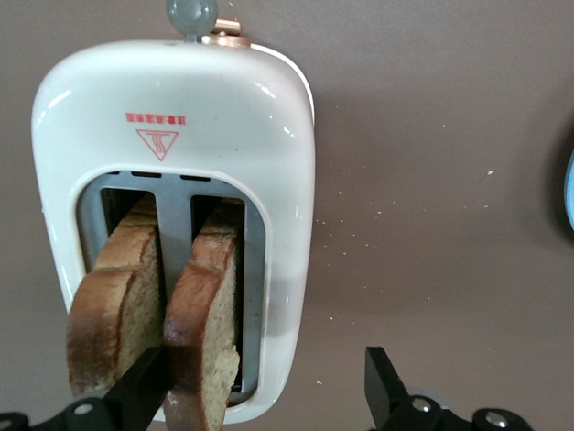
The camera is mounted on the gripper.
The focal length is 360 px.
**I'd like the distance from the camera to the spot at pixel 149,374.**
~0.132 meters

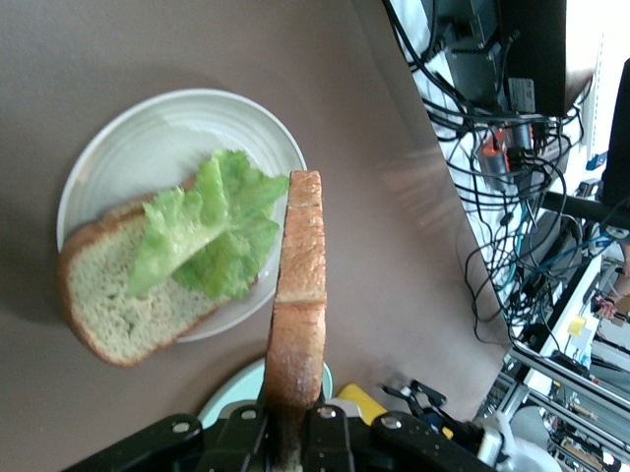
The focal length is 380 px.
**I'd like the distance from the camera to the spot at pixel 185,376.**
~0.365 meters

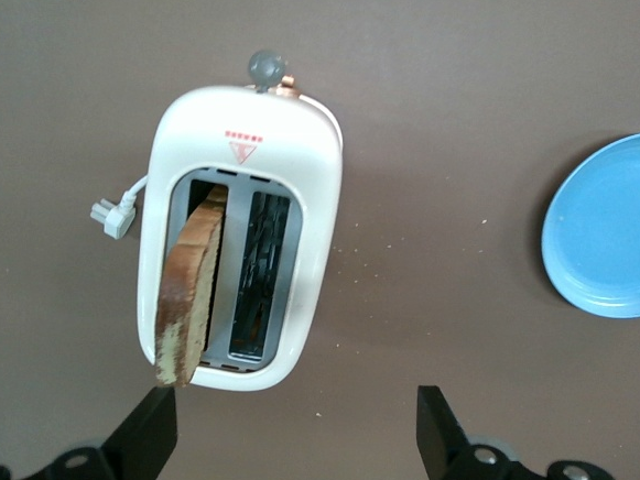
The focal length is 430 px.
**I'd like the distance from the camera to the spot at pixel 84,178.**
~0.439 meters

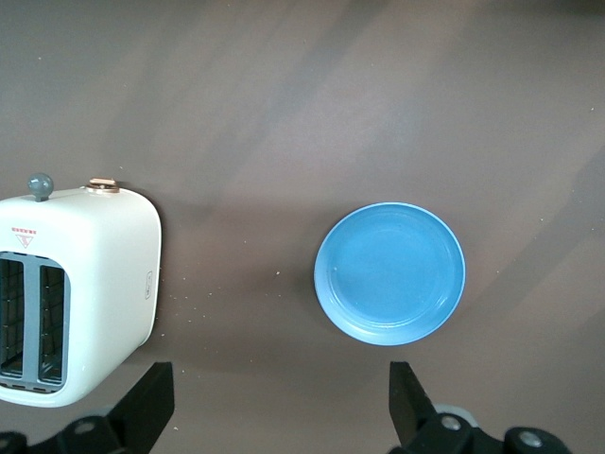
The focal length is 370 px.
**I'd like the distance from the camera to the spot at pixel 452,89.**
~0.462 meters

